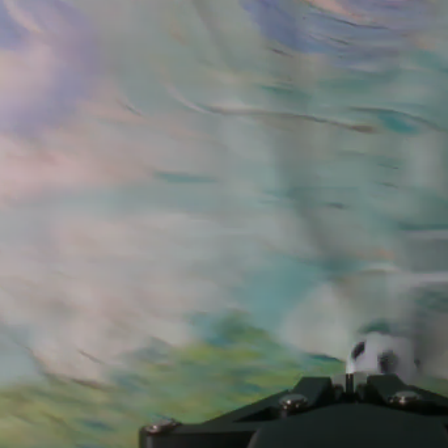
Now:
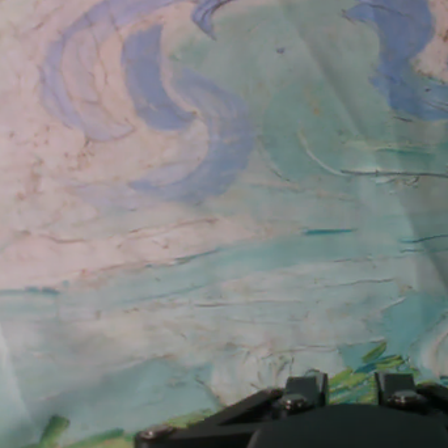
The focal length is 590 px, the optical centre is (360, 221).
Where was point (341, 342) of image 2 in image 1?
[191, 308]
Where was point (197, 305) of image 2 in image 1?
[26, 255]
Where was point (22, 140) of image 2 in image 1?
out of view
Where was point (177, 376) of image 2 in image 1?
[2, 340]
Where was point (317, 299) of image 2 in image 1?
[169, 256]
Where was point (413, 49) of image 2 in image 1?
out of view
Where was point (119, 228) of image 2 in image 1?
out of view
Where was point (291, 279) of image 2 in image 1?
[139, 230]
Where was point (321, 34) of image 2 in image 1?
out of view
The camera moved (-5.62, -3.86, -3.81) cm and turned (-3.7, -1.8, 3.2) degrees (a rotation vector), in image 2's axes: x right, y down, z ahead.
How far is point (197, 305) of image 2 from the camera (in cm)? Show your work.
Same point in image 1: (26, 255)
Lens distortion: small
Without the rotation = (26, 255) rotated by (3.7, 1.8, -3.2) degrees = (52, 234)
Shift in x = 52 - 197 = -145 px
Pixels from centre = 52 - 360 = -308 px
Depth = (focal length * move right - pixels from centre * move ahead) / shift = (590 * (-5.62) - (-308) * (-3.81)) / (-145) = (-3315.8 - 1173.48) / (-145) = -4489.28 / (-145) = 31.0 cm
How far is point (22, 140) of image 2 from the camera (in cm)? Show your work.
Same point in image 1: out of view, so can't triangulate
Depth: about 28.7 cm
